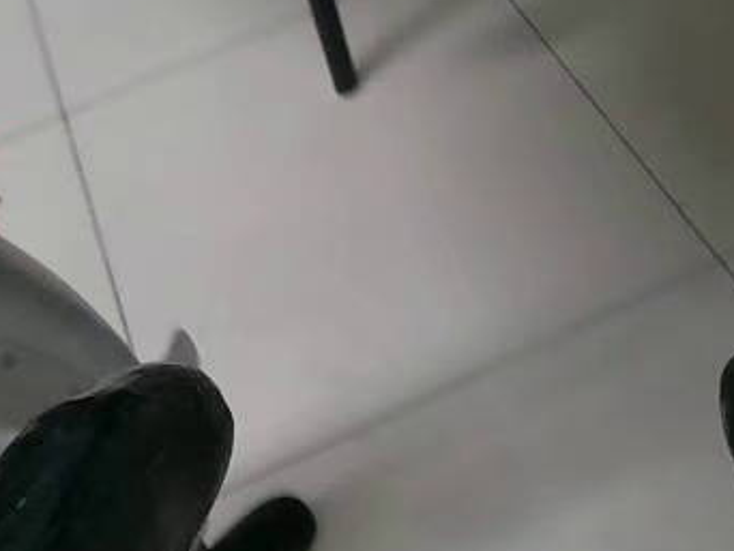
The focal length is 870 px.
Q1. So how far away from us is point (x=589, y=140) in this picture?
1) 0.929 m
2) 0.428 m
3) 0.197 m
A1. 1

Q2. What's the depth to point (x=41, y=106)?
1) 0.480 m
2) 1.042 m
3) 0.707 m
A2. 2

Q3. What distance is point (x=361, y=391) from the camera at?
1) 0.205 m
2) 0.104 m
3) 0.405 m
4) 0.799 m
A3. 4

Q4. what is distance of point (x=563, y=88) to the camera
1) 0.972 m
2) 0.558 m
A4. 1

Q5. farther from camera: point (x=490, y=43) or point (x=565, y=348)?
1) point (x=490, y=43)
2) point (x=565, y=348)
A5. 1

Q6. Check whether the distance from the camera to point (x=151, y=213) exceeds 1.2 m.
1) Yes
2) No
A6. 2

Q7. Between point (x=563, y=88) and point (x=490, y=43), how far is it?
1) 0.157 m
2) 0.111 m
A7. 2

Q8. What's the 3D distance point (x=589, y=140) to point (x=151, y=213)?
1) 0.841 m
2) 1.496 m
3) 0.473 m
A8. 3

